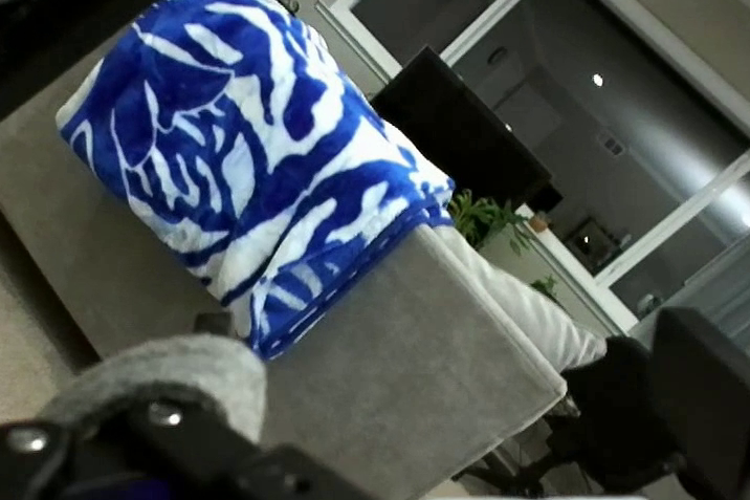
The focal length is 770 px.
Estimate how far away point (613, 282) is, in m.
4.129
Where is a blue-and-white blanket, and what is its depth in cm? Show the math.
Position in the image: (220, 124)
Edges: (161, 240), (343, 74)
Span in the image = √((343 - 161)² + (240 - 74)²) = 246 px
Physical span ≈ 41.4 cm
Distance = focal length · physical span / span in the image = 770 · 41.4 / 246 = 129.6 cm
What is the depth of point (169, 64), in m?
1.276
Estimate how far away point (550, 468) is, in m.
3.353
